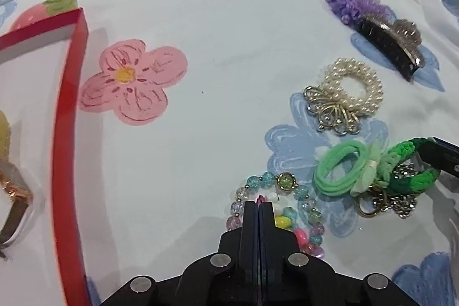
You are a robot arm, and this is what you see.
How wide is the metal ornament where the fingers would close on it (inches)? A rough figure will do. Digits only. 2
depth of the red-rimmed tray
Measure in inches. A rough figure will do. Digits only. 5
What's the z-distance of the metal ornament from the camera (inches)? A rough figure will do. Digits only. 8
Roughly how far is the metal ornament near (347, 98) from the red-rimmed tray near (69, 129) in the actual scene (inches)? A rough figure will do. Digits only. 8
